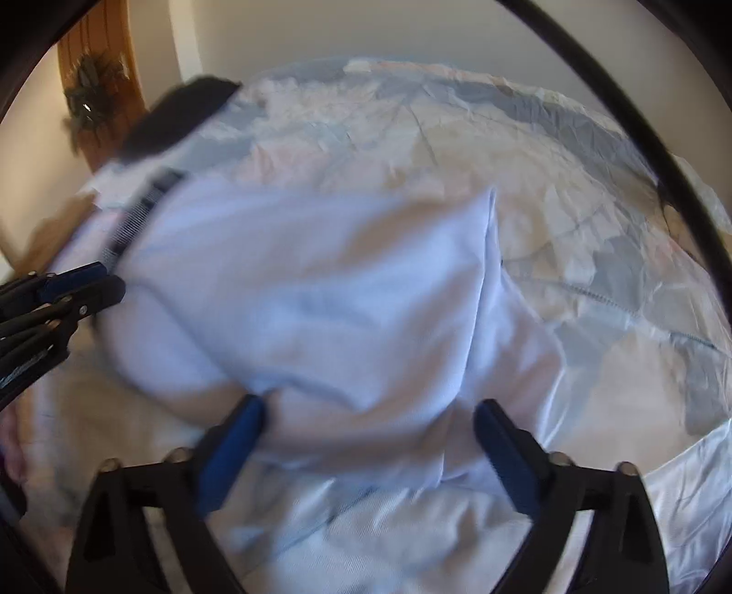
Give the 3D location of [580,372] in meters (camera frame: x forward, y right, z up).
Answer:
(0.130, 0.127, -0.032)

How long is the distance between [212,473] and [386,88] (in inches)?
19.78

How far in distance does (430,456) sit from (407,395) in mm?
28

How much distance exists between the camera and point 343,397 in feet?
0.362

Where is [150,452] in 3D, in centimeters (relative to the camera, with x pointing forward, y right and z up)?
(10.6, -11.8, -7.2)

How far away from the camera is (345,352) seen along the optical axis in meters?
0.119

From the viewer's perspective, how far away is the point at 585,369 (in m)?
0.131

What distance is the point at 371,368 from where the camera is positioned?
0.117 meters

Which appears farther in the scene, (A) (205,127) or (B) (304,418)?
(A) (205,127)

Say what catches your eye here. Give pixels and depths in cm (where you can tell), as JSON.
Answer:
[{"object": "wooden door", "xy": [98, 50]}, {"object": "cream wall", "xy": [366, 32]}, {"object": "patchwork-covered bed", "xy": [594, 255], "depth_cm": 17.6}]

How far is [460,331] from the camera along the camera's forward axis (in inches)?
4.84

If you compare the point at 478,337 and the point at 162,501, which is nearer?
the point at 162,501

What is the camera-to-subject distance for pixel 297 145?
276 millimetres

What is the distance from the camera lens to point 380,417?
107 millimetres

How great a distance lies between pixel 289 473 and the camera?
0.108 meters

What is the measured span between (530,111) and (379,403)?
1.590 ft

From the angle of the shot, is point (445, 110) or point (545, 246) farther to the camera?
point (445, 110)

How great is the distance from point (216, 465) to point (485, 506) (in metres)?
0.110
